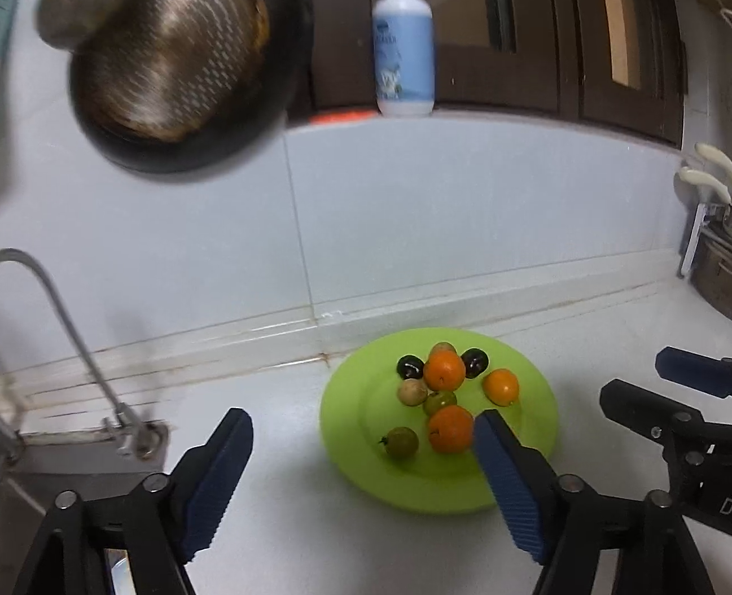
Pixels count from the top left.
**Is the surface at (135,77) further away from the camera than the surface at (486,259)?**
no

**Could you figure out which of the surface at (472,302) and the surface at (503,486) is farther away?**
the surface at (472,302)

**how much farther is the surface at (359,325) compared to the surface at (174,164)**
133 mm

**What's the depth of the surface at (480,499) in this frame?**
211 mm

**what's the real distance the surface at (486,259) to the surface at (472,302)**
54 mm

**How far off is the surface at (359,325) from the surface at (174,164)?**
251 mm

